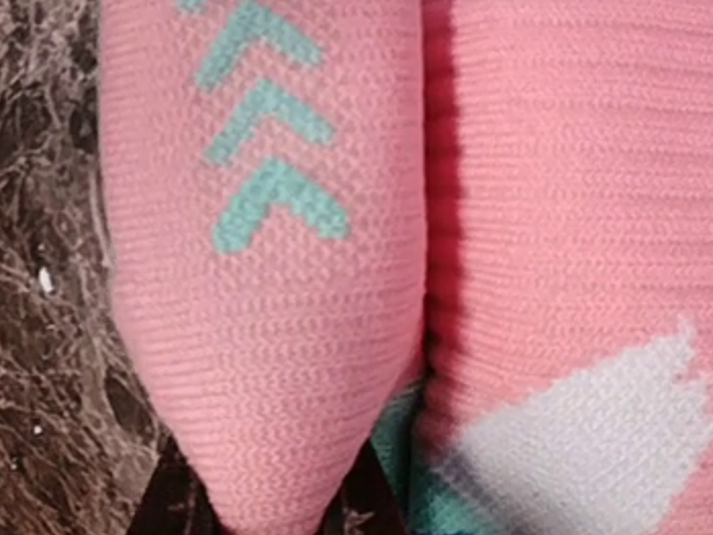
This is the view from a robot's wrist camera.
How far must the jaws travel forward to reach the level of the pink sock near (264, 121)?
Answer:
0.5 in.
